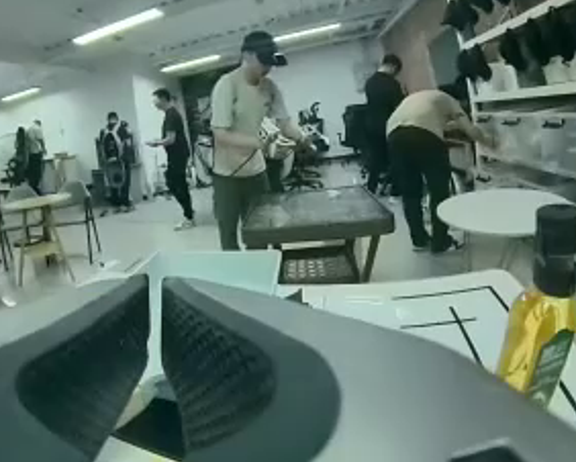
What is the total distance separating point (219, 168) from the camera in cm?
198.7

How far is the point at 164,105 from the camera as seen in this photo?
372.2cm

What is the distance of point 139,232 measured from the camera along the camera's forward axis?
12.550 ft

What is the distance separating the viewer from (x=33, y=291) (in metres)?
2.182

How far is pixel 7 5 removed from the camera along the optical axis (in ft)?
6.040

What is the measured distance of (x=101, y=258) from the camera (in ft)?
9.683

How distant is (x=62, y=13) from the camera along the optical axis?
254.7 centimetres

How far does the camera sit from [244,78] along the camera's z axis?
1755mm

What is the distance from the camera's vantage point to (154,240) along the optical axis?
3527mm
